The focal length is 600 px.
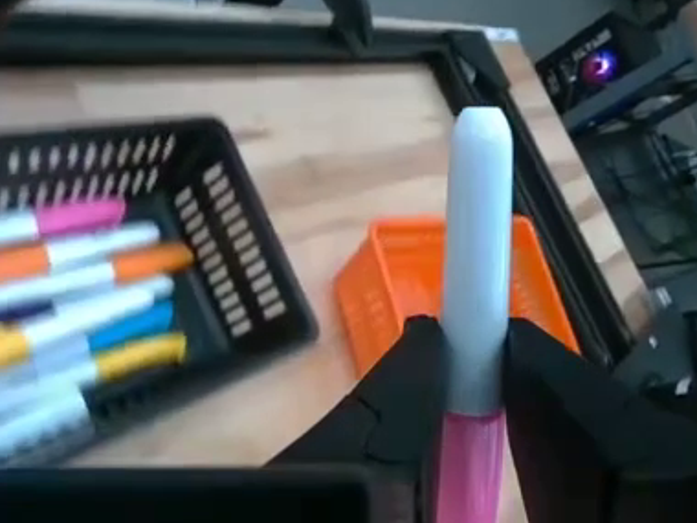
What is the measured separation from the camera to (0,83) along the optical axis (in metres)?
0.280

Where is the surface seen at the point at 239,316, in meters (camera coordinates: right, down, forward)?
(-0.050, 0.025, 0.286)

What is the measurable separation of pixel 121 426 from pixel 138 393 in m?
0.033

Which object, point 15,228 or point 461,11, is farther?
point 461,11

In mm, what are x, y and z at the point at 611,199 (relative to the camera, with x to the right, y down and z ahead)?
(1003, -238, 2158)

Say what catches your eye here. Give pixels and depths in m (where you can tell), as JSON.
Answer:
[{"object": "black mesh basket", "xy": [226, 222]}, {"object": "orange basket", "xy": [419, 268], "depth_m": 0.388}]

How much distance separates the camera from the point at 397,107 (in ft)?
1.479

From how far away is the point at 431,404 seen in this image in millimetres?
72

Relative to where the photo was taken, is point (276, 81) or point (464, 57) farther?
point (464, 57)

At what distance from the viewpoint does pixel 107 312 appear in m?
0.251

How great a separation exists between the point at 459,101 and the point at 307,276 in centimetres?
23.7

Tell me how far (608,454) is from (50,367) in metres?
0.226

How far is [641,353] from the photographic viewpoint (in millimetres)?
488

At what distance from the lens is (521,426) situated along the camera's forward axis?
0.089 metres

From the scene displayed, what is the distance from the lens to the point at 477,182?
3.57 inches

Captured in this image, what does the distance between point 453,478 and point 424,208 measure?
13.25 inches

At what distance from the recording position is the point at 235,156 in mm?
274

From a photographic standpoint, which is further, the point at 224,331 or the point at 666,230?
the point at 666,230
